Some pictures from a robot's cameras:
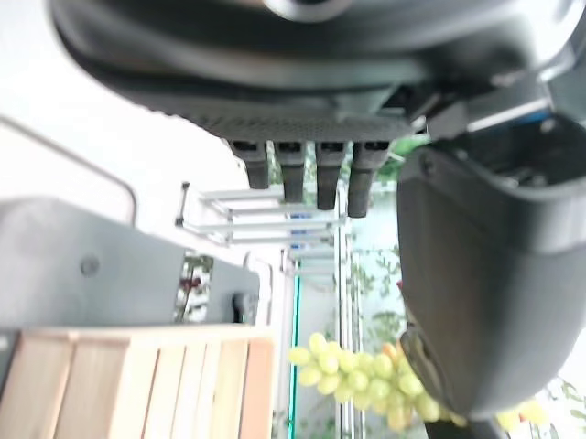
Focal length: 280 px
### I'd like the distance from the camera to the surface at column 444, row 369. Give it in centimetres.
around 8cm

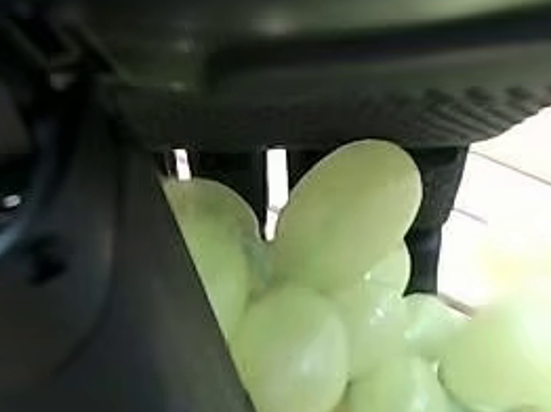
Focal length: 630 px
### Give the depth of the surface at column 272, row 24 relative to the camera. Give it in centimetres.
around 5cm

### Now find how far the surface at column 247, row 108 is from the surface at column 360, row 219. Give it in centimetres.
around 5cm

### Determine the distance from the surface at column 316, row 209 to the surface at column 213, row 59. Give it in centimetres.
around 5cm

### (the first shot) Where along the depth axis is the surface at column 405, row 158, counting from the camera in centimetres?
around 7cm

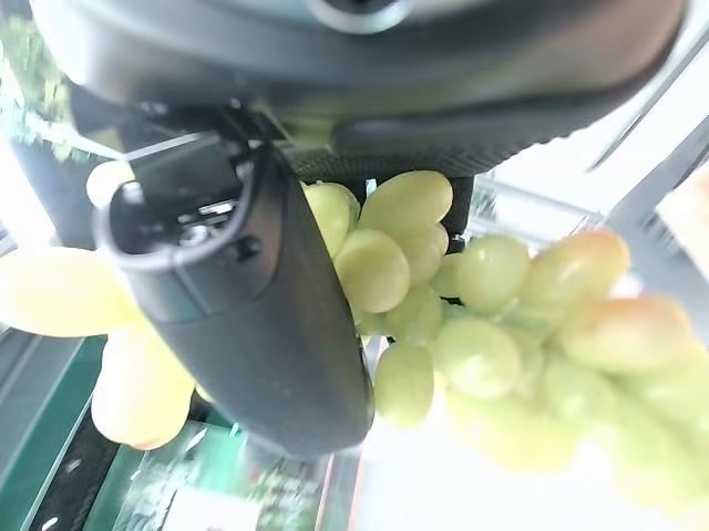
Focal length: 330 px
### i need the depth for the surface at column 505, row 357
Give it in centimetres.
around 9cm

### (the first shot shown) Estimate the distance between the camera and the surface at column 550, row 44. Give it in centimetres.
around 5cm

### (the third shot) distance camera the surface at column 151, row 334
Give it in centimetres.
around 8cm

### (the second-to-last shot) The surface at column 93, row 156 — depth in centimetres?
around 6cm

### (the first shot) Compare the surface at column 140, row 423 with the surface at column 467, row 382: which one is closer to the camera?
the surface at column 467, row 382

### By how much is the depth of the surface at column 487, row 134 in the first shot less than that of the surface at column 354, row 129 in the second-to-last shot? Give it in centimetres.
2cm

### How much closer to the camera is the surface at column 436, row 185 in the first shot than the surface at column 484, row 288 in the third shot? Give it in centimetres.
4cm

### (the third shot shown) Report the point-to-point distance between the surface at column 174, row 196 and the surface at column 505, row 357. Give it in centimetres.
around 9cm

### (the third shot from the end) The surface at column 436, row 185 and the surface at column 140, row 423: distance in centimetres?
around 50cm

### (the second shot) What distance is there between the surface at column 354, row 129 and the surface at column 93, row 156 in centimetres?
around 3cm

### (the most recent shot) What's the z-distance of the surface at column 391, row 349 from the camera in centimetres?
around 11cm

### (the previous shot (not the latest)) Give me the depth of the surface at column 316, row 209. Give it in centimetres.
around 11cm

